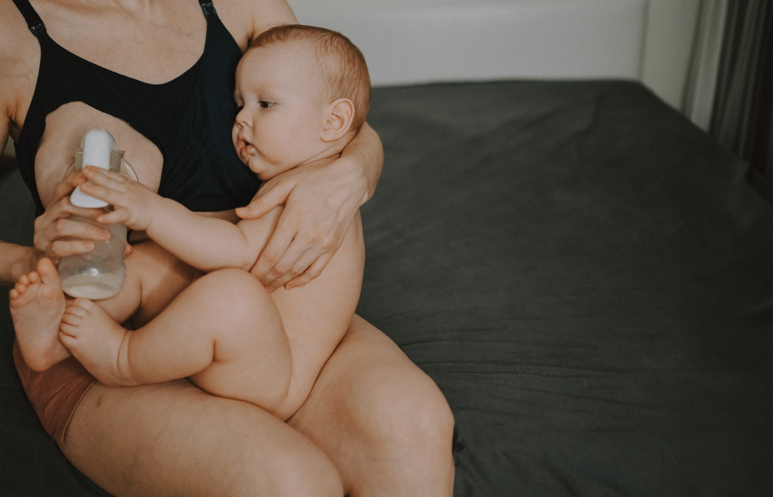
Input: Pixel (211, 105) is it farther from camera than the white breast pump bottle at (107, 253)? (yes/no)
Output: yes
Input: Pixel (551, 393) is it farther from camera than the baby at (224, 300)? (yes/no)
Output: yes
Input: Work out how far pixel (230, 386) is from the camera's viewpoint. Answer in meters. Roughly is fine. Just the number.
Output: 0.78
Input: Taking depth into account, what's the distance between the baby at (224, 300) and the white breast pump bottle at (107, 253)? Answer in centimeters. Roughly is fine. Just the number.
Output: 11
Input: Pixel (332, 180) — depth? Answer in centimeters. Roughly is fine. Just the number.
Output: 87
